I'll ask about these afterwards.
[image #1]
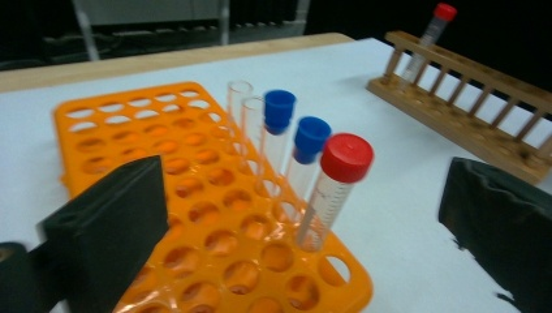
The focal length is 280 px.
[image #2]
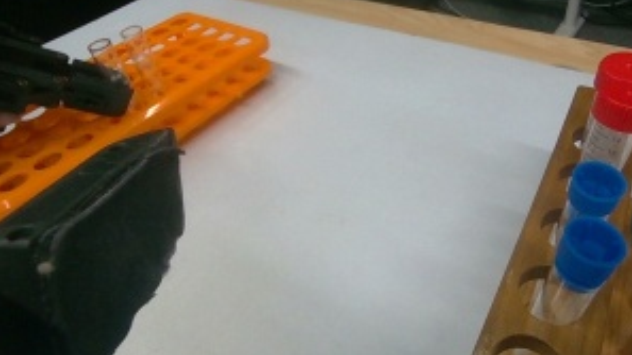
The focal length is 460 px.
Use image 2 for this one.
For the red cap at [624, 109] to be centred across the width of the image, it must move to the left.
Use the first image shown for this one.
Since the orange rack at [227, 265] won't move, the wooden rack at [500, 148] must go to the left in the image to meet it.
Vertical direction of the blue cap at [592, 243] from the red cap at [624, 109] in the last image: down
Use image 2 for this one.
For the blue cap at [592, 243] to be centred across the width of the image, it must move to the left.
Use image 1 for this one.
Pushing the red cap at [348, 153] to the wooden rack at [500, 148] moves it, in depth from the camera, farther
